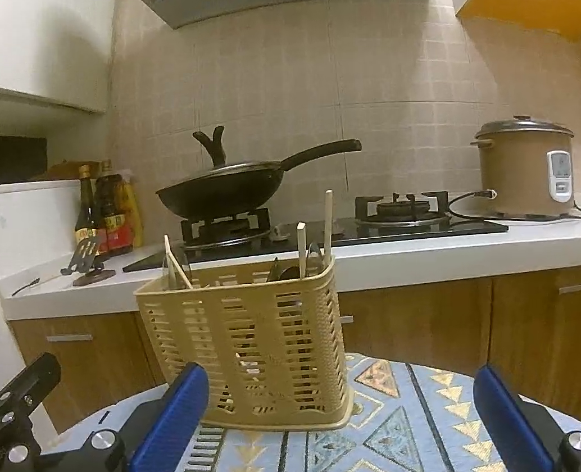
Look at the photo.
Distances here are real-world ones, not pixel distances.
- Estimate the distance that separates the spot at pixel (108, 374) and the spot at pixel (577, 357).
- That's roughly 91.8 cm.
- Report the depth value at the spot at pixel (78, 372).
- It's roughly 57.4 cm from the lens.
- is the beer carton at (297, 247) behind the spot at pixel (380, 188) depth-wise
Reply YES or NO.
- I'd need a view that shows the beer carton, and this one doesn't.
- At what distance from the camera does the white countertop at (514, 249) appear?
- Approximately 43.7 cm.
